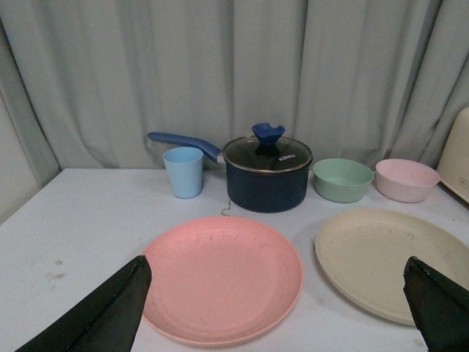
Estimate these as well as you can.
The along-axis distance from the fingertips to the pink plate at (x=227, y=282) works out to 0.24 meters.
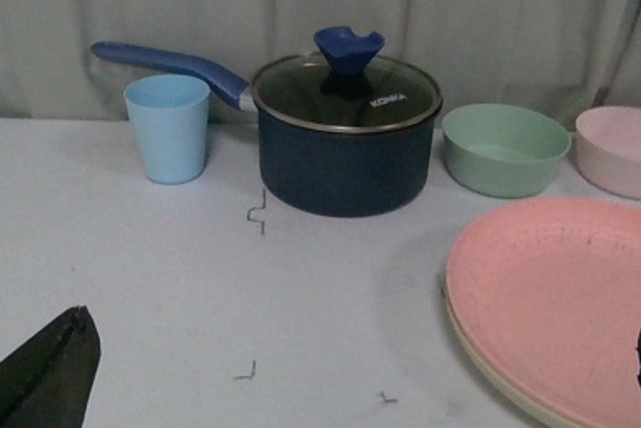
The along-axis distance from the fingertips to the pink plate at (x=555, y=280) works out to 0.32 meters.
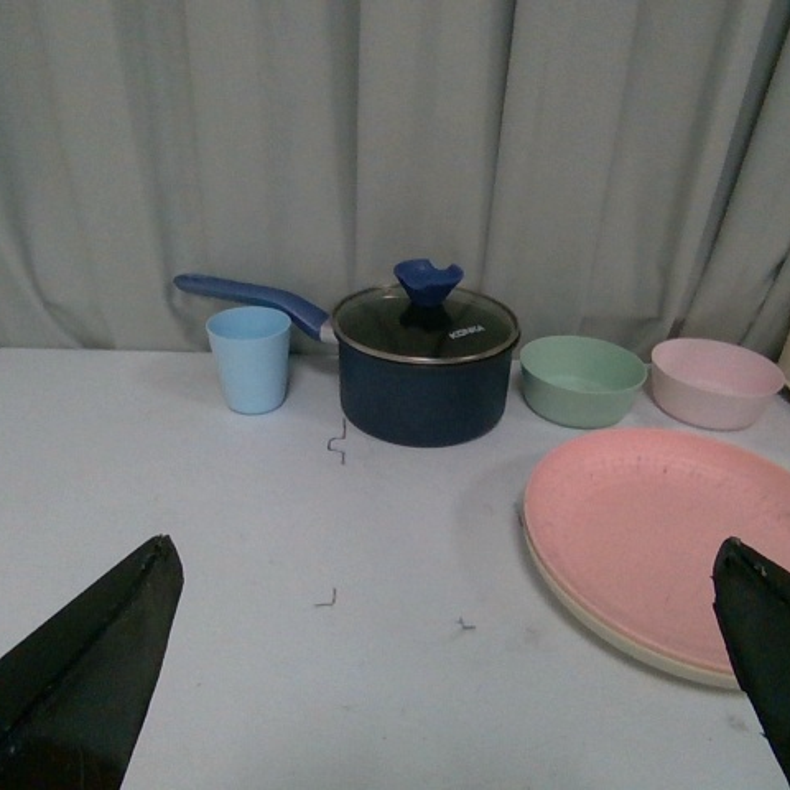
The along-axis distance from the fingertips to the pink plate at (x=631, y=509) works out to 0.32 meters.
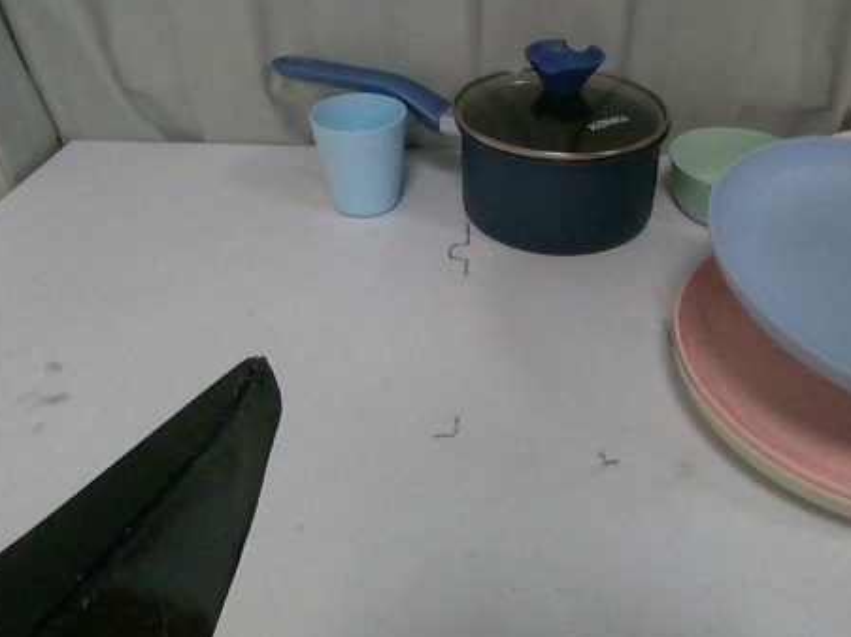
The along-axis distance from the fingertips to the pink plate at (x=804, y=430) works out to 0.23 meters.
